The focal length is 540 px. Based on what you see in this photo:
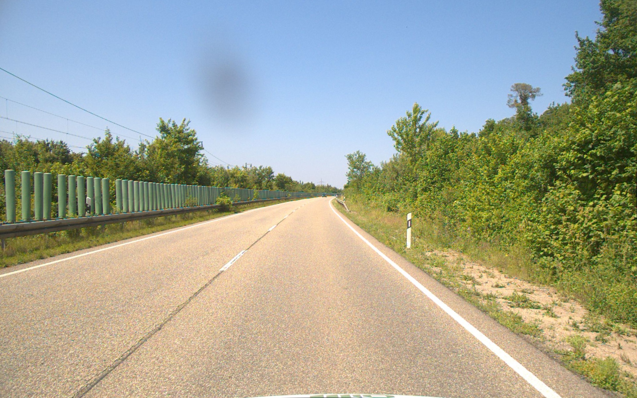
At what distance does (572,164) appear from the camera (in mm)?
11736

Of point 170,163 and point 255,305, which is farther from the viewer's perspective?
point 170,163

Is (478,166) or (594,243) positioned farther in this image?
(478,166)

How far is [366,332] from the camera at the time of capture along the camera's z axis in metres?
6.02

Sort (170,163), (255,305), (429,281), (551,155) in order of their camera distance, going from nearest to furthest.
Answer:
(255,305) < (429,281) < (551,155) < (170,163)

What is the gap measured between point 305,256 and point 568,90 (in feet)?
110

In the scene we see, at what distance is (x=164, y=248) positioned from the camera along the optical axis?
14442 mm

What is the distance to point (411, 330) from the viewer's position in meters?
6.27

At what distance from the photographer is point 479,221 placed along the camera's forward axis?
17867mm

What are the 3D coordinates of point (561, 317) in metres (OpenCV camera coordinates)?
(3.37, 1.64, 7.59)

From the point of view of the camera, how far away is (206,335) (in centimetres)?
582

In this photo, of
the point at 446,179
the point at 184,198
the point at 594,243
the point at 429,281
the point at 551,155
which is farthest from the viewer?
the point at 184,198

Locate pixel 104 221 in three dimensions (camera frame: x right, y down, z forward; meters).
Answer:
(-7.24, 0.80, 17.69)

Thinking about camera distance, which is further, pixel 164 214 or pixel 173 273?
pixel 164 214

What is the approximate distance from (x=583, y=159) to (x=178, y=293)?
8697mm

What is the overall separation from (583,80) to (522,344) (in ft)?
115

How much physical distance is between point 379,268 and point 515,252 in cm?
334

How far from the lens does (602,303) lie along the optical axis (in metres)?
8.35

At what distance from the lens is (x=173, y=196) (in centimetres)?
2815

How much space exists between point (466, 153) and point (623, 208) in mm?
14860

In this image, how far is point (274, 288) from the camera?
8.76 meters

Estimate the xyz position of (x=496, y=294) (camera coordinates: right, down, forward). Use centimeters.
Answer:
(291, 158, 902)

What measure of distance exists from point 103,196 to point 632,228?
1611 cm
